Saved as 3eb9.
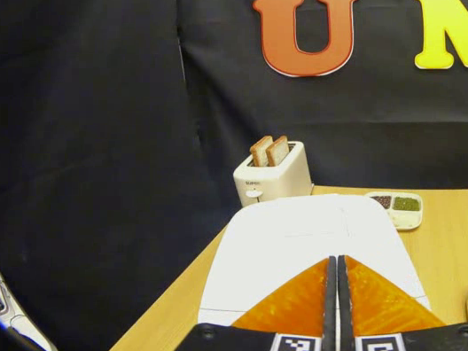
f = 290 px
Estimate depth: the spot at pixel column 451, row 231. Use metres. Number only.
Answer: 0.462
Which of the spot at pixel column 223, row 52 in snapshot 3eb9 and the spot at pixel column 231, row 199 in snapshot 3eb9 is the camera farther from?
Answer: spot at pixel column 231, row 199 in snapshot 3eb9
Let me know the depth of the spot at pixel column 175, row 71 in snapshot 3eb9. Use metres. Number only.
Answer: 0.845
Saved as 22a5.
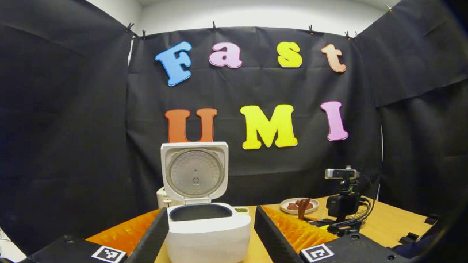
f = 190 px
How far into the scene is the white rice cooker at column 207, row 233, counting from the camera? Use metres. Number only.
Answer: 0.336
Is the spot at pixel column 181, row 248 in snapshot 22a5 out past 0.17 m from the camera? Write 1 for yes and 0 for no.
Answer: 1
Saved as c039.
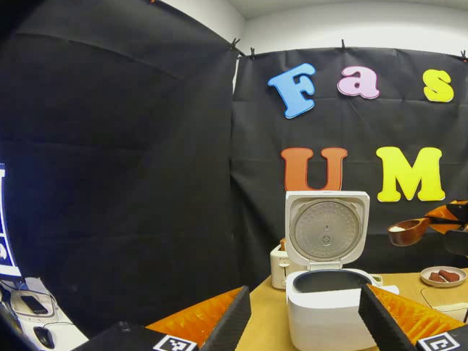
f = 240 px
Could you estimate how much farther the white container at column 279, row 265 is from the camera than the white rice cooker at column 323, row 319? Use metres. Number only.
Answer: 0.413
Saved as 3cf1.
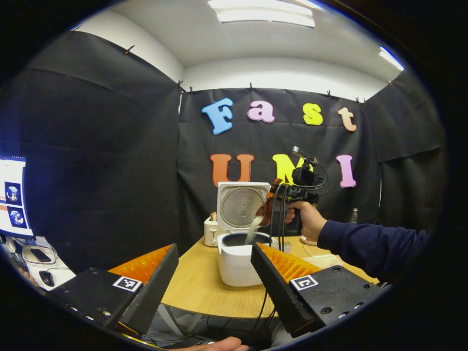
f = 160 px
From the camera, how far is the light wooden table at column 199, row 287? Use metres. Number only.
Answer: 0.377
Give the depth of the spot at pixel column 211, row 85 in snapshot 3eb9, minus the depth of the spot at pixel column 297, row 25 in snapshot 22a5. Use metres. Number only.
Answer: -0.352
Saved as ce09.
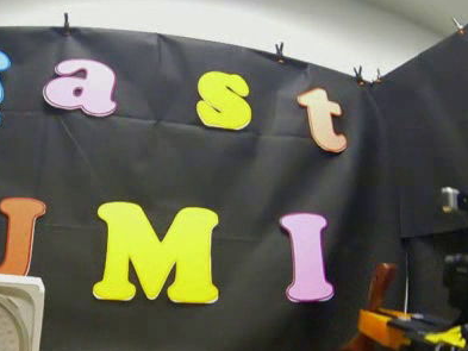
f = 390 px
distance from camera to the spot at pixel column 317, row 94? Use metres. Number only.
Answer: 1.470
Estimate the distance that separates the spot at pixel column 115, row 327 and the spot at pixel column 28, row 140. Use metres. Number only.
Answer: 0.653
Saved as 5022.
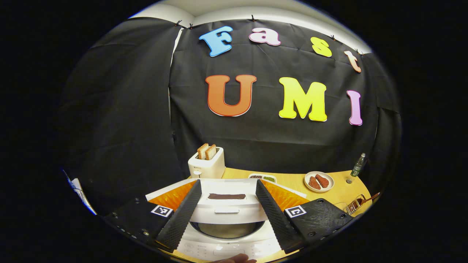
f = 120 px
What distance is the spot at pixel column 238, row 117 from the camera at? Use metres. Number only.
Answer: 0.718
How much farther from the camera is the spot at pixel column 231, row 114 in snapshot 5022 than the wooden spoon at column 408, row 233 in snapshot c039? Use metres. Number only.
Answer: 0.400
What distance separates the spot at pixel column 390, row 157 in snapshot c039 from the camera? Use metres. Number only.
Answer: 0.910
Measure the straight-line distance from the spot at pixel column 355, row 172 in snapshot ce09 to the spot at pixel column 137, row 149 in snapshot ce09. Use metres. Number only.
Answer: 0.792
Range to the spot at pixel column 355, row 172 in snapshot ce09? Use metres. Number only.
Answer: 1.380
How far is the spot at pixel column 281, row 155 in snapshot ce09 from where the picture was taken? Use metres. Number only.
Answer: 1.280
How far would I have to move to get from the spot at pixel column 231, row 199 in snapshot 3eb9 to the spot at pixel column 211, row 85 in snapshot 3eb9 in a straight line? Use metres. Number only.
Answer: 0.490
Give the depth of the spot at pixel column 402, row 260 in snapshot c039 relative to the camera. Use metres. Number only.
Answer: 0.792
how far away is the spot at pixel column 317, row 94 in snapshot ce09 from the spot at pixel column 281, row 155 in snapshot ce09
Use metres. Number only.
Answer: 0.392
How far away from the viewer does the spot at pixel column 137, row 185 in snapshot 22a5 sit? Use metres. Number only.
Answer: 0.990
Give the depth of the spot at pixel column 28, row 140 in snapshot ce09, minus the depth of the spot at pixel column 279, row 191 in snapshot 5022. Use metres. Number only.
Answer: 0.859
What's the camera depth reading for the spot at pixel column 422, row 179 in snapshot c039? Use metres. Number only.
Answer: 0.820
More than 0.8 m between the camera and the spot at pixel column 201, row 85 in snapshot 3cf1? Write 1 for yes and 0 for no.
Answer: 1
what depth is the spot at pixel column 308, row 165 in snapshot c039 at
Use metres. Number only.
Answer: 1.066
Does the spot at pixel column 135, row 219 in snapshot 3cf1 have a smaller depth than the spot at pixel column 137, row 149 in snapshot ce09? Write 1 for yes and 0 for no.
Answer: 1
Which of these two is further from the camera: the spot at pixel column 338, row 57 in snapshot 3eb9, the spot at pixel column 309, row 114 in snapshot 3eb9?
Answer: spot at pixel column 309, row 114 in snapshot 3eb9
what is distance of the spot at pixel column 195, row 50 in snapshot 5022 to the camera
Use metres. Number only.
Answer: 0.600
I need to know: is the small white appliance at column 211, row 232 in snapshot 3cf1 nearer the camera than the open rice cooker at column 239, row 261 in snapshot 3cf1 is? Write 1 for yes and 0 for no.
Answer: 0
